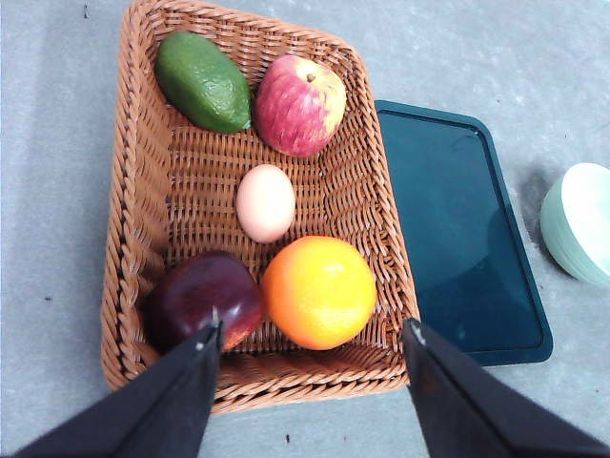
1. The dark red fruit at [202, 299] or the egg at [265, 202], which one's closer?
the dark red fruit
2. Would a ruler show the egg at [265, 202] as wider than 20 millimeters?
yep
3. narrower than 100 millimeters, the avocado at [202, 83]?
yep
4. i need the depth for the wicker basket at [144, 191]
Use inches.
about 10.9 inches
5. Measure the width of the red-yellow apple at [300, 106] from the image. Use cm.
about 6.7 centimeters
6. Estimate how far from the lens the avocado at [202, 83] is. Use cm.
about 31.6 centimeters
